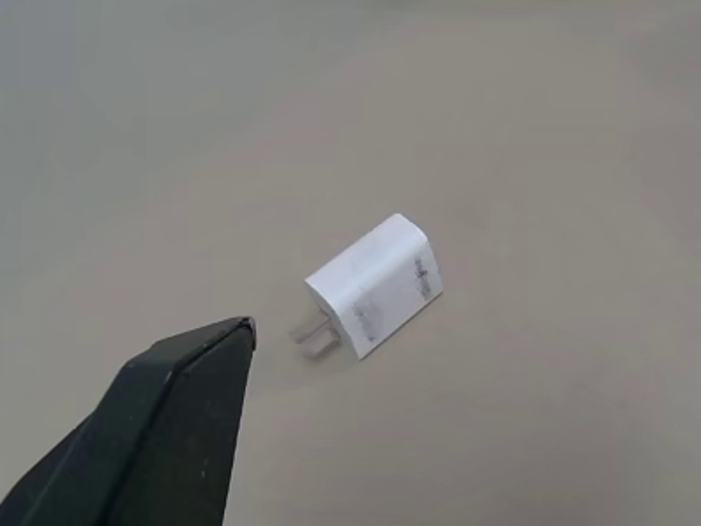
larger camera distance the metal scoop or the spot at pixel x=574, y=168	Not in frame.
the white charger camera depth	23 centimetres.
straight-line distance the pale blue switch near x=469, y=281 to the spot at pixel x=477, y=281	Pale blue switch not visible.
